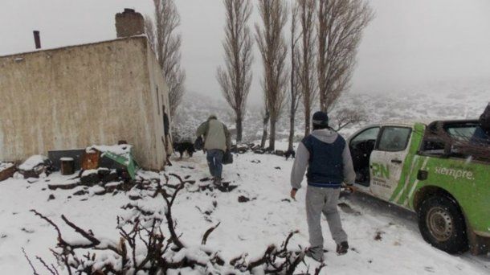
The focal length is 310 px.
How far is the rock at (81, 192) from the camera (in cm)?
619.1
